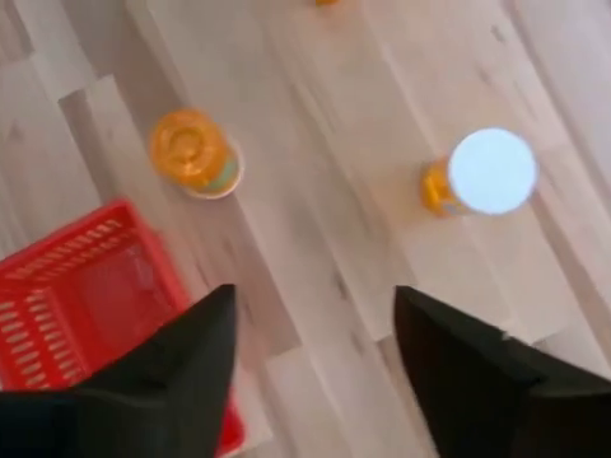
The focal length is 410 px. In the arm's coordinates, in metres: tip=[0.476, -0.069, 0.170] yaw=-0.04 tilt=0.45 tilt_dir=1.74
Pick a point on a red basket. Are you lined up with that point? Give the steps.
Red basket: at (77, 302)
Where the gripper would land: (322, 278)
Gap right in the picture ~ -0.170 m
Gap up in the picture ~ -0.017 m
Picture right, in the arm's axes = (cos(yaw), sin(yaw)) = (cos(-0.04), sin(-0.04)) = (0.999, -0.040)
Picture up, in the arm's axes = (-sin(yaw), cos(yaw)) = (0.040, 0.999)
Move = gap right * picture right + gap up * picture up = -0.170 * (0.999, -0.040) + (-0.017) * (0.040, 0.999) = (-0.171, -0.010) m
New position = tip + move = (0.476, -0.069) + (-0.171, -0.010) = (0.305, -0.079) m
Length of the move = sqrt((-0.171)**2 + (-0.010)**2) = 0.171 m
Lined up (within 0.02 m)? 0.171 >= 0.02, so no
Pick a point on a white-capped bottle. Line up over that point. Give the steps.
White-capped bottle: at (489, 172)
Where the gripper would land: (322, 278)
Gap right in the picture ~ 0.087 m
Gap up in the picture ~ 0.058 m
Picture right, in the arm's axes = (cos(yaw), sin(yaw)) = (cos(-0.04), sin(-0.04)) = (0.999, -0.040)
Picture up, in the arm's axes = (-sin(yaw), cos(yaw)) = (0.040, 0.999)
Move = gap right * picture right + gap up * picture up = 0.087 * (0.999, -0.040) + 0.058 * (0.040, 0.999) = (0.089, 0.054) m
New position = tip + move = (0.476, -0.069) + (0.089, 0.054) = (0.565, -0.015) m
Length of the move = sqrt(0.089**2 + 0.054**2) = 0.104 m
Already lined up (within 0.02 m)? 0.104 >= 0.02, so no
